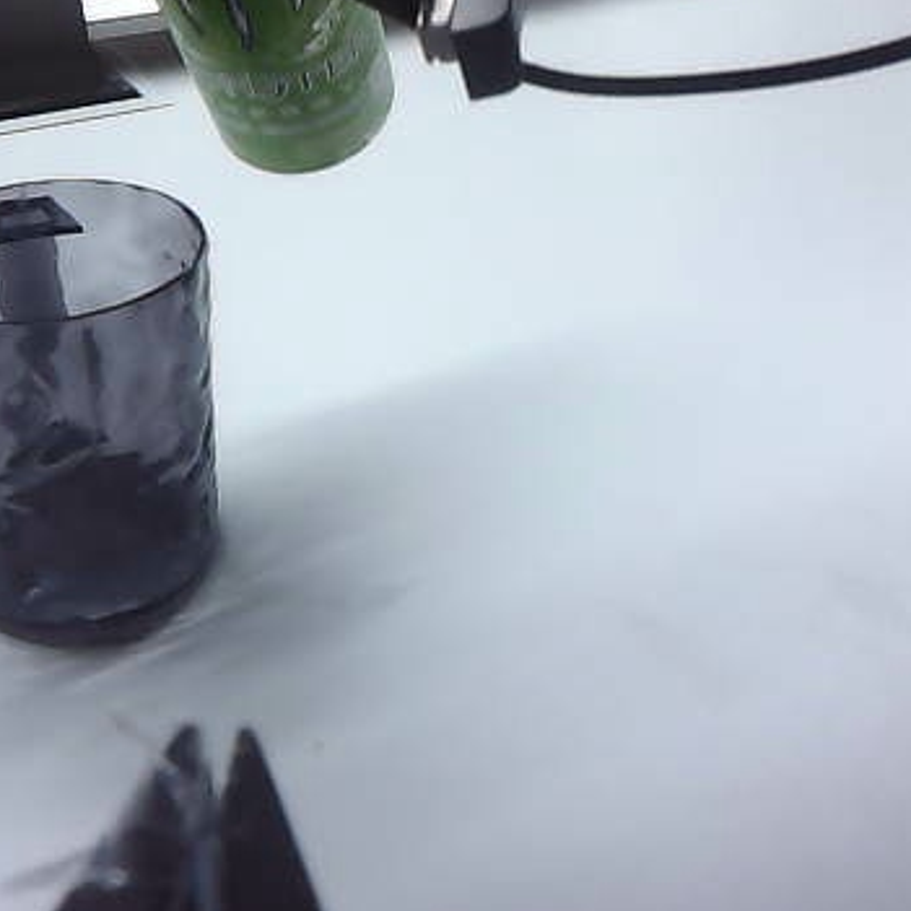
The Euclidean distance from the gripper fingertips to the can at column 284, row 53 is 0.23 m.
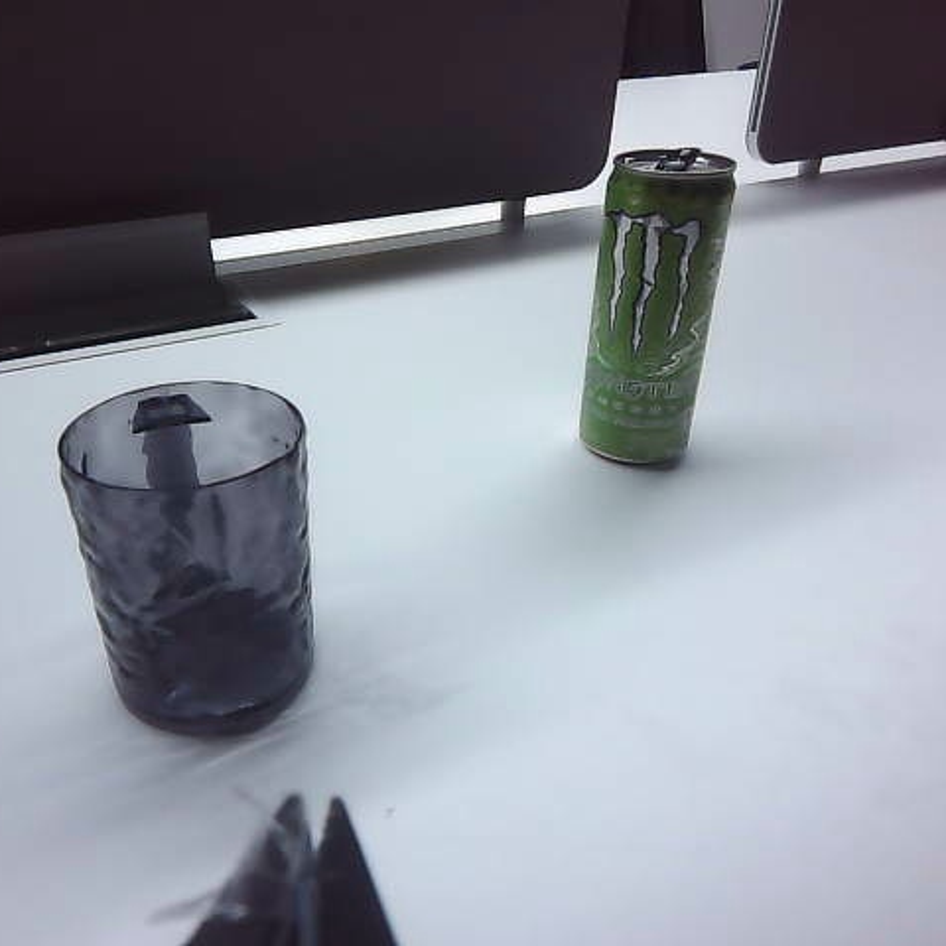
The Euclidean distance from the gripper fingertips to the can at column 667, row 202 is 0.36 m.
